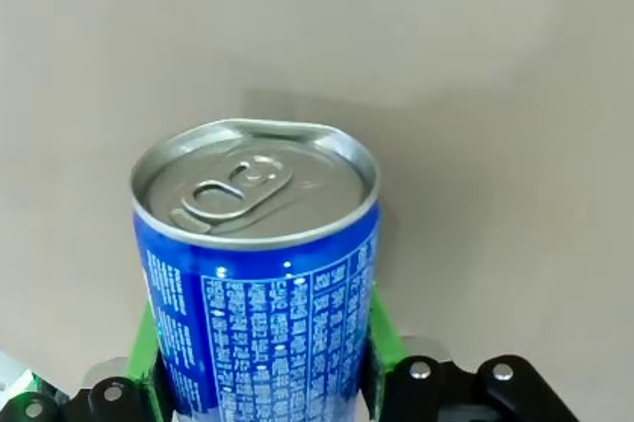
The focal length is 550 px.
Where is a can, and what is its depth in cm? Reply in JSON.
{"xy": [259, 294], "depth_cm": 9.8}
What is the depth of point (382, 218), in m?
0.158
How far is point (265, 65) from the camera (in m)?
0.151
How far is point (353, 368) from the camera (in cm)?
11.8
